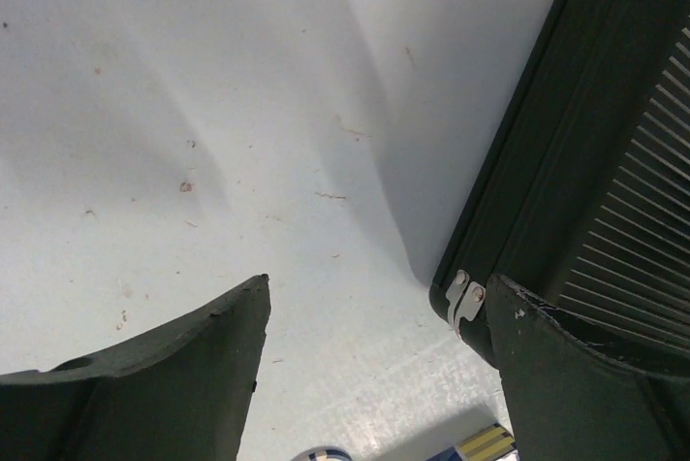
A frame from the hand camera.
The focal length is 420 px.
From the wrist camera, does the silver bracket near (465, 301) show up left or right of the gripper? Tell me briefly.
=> It's right for the silver bracket near (465, 301).
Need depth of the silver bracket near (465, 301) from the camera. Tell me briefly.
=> Estimated at 176 mm.
